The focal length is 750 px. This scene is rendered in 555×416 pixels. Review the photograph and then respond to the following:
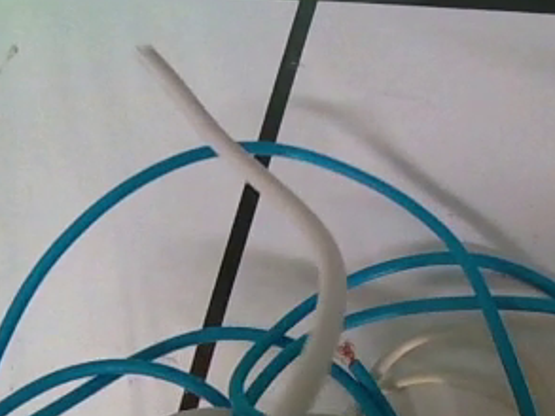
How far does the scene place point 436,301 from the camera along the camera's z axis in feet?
0.338

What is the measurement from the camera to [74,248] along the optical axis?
0.154 m

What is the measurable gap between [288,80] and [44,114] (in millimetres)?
64

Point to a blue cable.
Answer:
(341, 174)

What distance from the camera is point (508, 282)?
0.324ft

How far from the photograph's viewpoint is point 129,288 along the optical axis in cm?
14.2

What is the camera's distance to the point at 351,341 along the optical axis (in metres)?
0.112

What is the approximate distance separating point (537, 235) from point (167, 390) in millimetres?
69

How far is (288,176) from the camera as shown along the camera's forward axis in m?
0.126

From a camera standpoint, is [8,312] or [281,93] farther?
[8,312]

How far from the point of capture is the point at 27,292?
0.157 m

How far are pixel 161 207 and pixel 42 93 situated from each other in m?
0.048

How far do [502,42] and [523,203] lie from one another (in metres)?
0.025

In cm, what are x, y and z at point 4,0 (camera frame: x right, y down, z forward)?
(-6.2, -4.8, 18.9)

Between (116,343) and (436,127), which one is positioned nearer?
(436,127)

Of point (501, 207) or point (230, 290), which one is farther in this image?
point (230, 290)

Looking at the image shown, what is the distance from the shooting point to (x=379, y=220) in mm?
114

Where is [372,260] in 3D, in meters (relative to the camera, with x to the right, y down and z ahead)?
(0.014, 0.008, 0.113)
